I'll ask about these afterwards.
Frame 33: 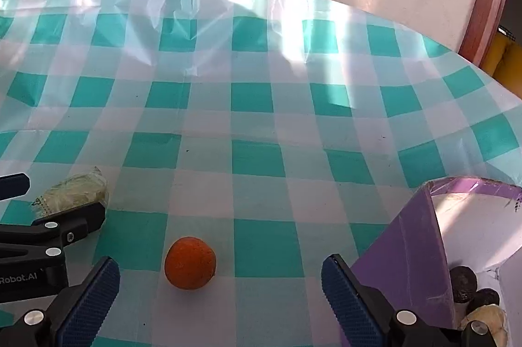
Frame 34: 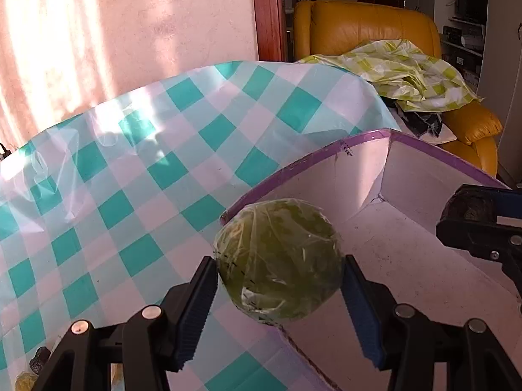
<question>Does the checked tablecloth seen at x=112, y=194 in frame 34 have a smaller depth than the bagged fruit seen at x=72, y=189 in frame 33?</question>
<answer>nope</answer>
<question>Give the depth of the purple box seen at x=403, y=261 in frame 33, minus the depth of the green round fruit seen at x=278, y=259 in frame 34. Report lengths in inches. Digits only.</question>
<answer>1.1</answer>
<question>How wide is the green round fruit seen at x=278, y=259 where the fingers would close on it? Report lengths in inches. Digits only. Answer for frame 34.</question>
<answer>2.0</answer>
